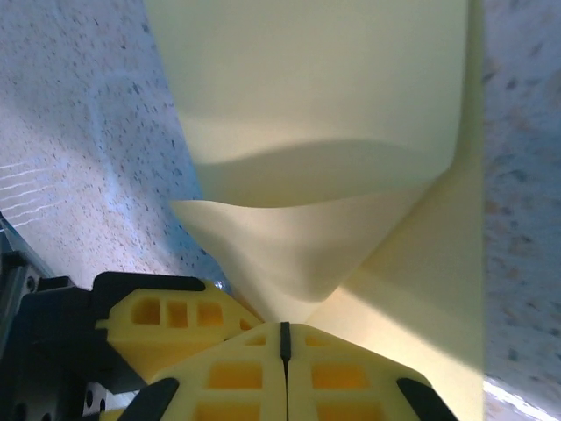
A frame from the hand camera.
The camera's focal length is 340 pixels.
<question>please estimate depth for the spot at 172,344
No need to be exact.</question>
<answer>11 centimetres</answer>
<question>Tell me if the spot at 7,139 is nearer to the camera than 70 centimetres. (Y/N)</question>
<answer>Y</answer>
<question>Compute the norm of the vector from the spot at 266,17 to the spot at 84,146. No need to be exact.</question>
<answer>16 centimetres</answer>
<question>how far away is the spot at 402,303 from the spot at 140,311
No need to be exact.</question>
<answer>9 centimetres</answer>
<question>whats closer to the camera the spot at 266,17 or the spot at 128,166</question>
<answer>the spot at 266,17</answer>
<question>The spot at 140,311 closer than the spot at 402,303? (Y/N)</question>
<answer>N</answer>
